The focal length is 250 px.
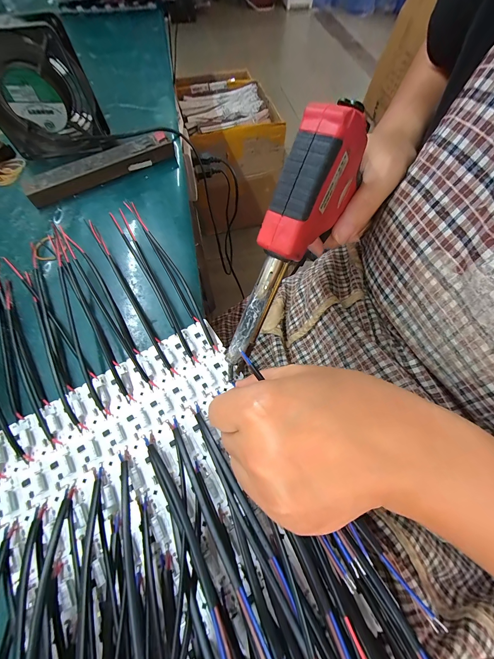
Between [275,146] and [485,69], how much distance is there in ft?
3.39

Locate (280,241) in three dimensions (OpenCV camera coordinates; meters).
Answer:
(0.021, -0.053, 0.153)

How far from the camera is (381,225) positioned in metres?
0.20

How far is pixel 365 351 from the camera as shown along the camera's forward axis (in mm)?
210

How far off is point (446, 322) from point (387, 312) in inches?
1.97

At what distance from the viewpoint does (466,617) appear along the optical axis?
179 mm

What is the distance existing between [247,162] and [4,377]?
3.509 ft

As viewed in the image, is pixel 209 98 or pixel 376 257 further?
pixel 209 98

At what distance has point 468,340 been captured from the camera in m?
0.14

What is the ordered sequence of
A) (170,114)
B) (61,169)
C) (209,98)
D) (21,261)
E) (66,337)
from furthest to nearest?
(209,98) > (170,114) > (61,169) > (21,261) > (66,337)

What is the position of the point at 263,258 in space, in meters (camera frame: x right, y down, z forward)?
(0.085, -0.365, 1.311)

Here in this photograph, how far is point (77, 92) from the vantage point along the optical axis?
34.9 centimetres

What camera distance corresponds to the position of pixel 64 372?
0.22 m

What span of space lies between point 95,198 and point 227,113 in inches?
36.22

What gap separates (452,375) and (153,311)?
24.5 centimetres

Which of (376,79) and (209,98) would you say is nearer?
(209,98)

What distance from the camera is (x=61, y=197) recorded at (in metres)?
0.32

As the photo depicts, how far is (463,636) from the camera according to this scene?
168mm

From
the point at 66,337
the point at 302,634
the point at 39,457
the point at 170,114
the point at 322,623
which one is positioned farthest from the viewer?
the point at 170,114

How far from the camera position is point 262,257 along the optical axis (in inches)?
51.36

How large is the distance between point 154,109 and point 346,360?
1.671ft

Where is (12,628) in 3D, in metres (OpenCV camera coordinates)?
(-0.127, 0.162, 0.136)

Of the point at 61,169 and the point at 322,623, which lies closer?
the point at 322,623
